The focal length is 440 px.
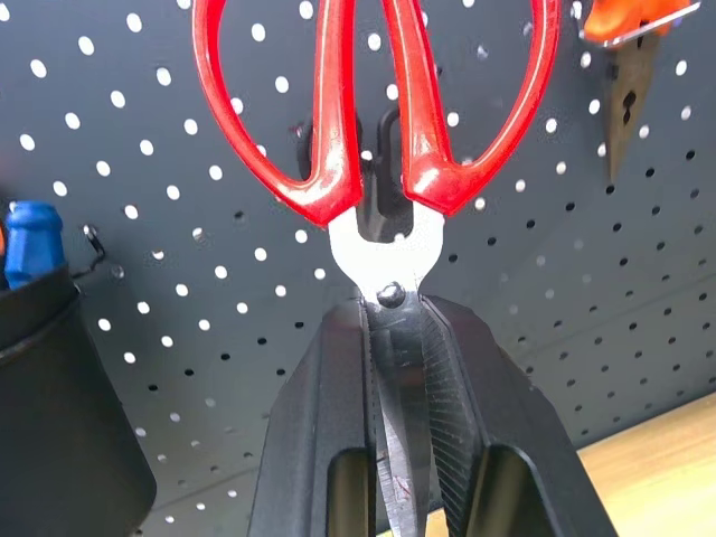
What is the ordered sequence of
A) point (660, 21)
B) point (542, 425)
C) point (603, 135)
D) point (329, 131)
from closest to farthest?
point (542, 425)
point (329, 131)
point (660, 21)
point (603, 135)

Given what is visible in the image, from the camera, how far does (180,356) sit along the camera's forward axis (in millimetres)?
251

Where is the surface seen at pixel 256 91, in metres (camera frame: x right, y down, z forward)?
(-0.046, -0.081, 0.199)

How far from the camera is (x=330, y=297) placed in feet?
0.79

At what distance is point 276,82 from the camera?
198mm

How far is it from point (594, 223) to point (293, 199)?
202mm

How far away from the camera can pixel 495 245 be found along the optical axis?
24.1cm

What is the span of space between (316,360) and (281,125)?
0.517 feet

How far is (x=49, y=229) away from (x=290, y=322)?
0.397 feet

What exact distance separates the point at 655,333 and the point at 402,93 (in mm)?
265

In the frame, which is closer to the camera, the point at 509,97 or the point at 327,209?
the point at 327,209

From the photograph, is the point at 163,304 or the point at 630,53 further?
the point at 163,304

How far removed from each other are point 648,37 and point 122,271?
27.3 centimetres

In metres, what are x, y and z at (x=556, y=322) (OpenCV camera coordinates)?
(0.121, 0.032, 0.269)

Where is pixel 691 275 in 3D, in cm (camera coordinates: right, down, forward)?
(20.1, 0.3, 26.3)

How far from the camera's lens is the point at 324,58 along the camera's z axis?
3.87 inches

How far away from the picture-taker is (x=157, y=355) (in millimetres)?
249

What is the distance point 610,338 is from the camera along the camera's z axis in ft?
0.90

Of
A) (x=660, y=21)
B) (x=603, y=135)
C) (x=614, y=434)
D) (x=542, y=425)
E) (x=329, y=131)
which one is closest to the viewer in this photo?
(x=542, y=425)

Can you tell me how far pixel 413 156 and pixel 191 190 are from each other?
0.485 feet

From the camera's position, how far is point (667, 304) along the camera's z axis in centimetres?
27.0

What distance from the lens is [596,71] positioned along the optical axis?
21.1 cm

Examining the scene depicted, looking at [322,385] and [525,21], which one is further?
[525,21]
